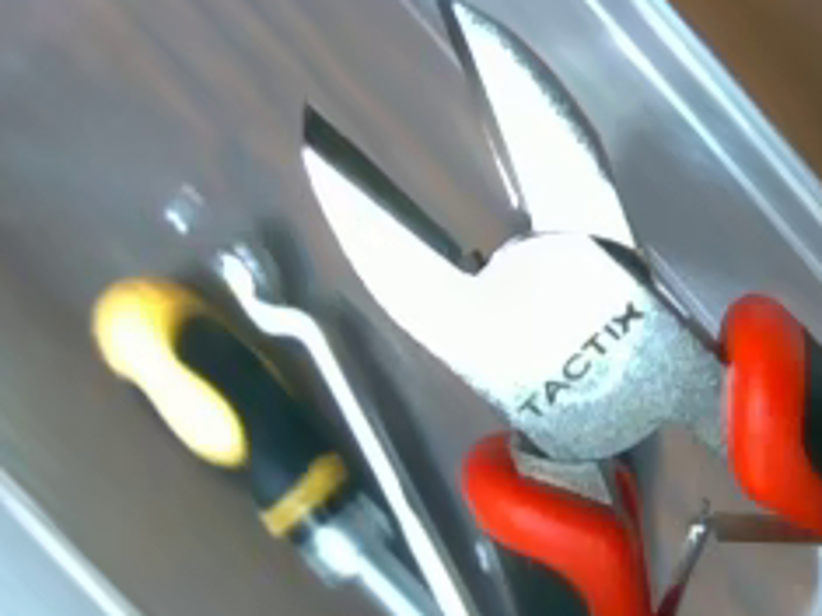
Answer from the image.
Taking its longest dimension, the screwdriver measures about 115 millimetres.
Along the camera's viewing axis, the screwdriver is 269 millimetres out.
